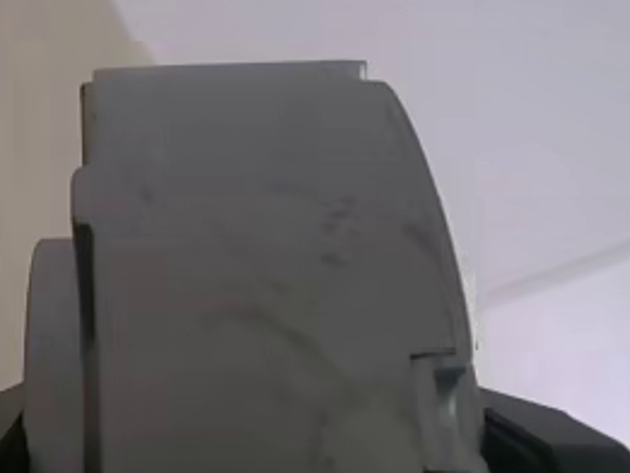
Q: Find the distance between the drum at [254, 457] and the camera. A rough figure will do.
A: Close to 7 cm.
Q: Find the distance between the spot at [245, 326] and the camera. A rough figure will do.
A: Close to 7 cm.
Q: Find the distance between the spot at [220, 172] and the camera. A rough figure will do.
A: Close to 9 cm.
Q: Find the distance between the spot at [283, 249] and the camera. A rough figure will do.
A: Close to 8 cm.
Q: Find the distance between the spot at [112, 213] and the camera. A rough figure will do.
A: Close to 8 cm.
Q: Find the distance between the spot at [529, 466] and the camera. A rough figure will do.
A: Close to 8 cm.
